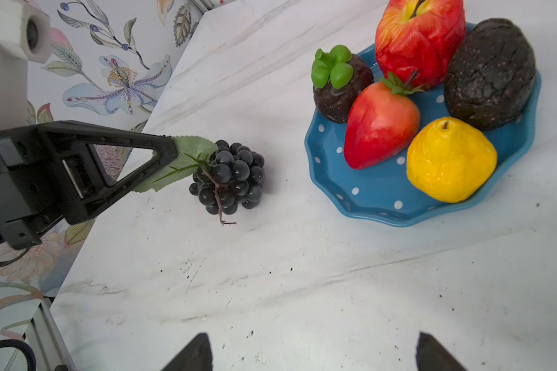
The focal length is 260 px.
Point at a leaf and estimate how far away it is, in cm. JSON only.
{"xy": [194, 146], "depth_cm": 22.0}
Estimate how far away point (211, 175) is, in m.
0.254
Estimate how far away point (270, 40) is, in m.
0.445
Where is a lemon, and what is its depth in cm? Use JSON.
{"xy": [450, 151], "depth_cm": 17.0}
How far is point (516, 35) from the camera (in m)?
0.169
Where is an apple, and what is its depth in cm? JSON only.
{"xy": [421, 29], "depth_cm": 19.9}
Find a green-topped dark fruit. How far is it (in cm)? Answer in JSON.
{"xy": [340, 73], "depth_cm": 23.5}
